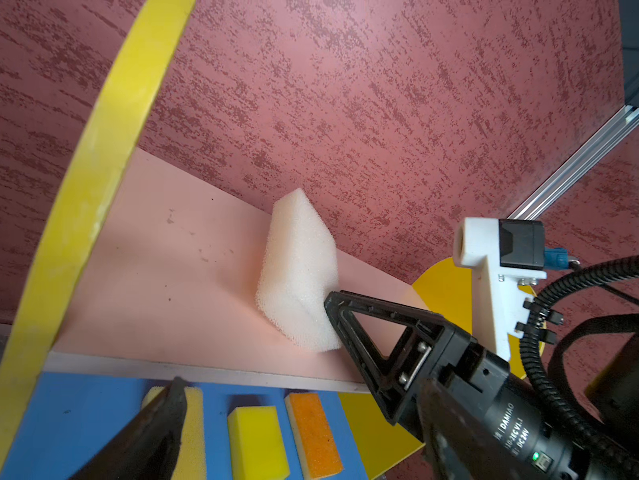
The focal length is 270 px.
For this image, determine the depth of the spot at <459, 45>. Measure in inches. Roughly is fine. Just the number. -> 16
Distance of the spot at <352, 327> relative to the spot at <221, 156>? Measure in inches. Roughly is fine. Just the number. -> 12
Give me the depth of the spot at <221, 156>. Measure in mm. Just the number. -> 379
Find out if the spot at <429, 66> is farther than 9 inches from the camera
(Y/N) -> Y
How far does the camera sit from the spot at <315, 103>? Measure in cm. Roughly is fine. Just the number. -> 38
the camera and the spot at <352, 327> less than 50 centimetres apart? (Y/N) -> Y
